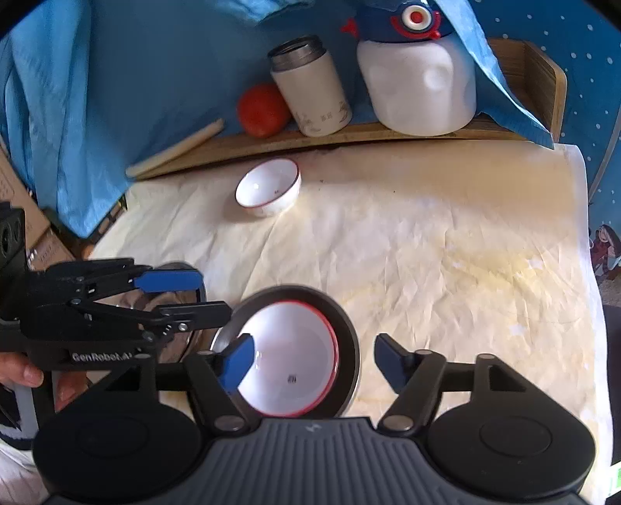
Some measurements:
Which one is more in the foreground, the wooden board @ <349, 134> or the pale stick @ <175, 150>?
the wooden board
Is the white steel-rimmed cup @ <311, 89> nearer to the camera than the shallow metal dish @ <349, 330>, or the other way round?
the shallow metal dish
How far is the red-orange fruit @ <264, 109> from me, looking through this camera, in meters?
approx. 0.301 meters
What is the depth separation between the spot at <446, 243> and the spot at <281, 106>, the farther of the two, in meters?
approx. 0.054 meters
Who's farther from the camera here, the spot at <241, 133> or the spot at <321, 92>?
the spot at <241, 133>
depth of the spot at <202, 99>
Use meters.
approx. 0.360 meters
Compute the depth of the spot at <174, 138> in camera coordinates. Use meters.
approx. 0.429 meters
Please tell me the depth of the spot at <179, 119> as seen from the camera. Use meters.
approx. 0.398 meters
